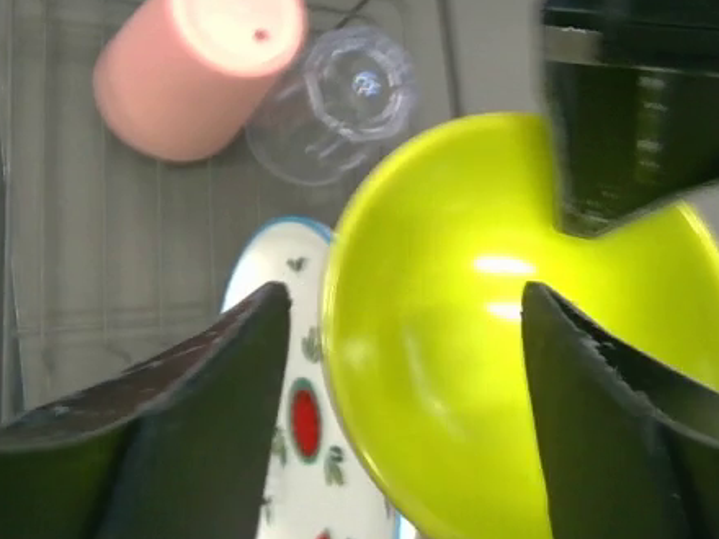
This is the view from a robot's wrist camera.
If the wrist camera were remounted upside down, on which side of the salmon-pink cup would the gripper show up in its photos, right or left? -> left
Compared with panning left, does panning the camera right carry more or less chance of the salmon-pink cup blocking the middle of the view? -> less
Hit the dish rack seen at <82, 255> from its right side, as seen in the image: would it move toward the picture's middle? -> no
